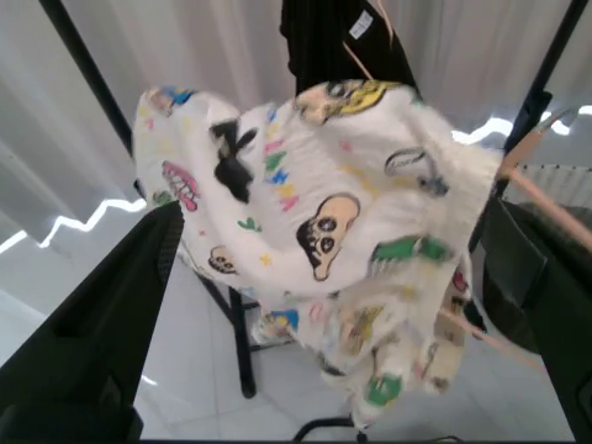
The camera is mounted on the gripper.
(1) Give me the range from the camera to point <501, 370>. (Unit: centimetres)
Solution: 114.0 centimetres.
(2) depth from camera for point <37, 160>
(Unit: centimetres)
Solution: 131.0 centimetres.
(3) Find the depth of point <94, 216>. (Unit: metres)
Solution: 1.566 metres.
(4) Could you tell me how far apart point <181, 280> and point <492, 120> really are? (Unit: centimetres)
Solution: 137.9 centimetres.
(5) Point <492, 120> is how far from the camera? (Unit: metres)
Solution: 1.631 metres.
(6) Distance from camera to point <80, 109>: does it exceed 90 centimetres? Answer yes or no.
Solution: Yes.
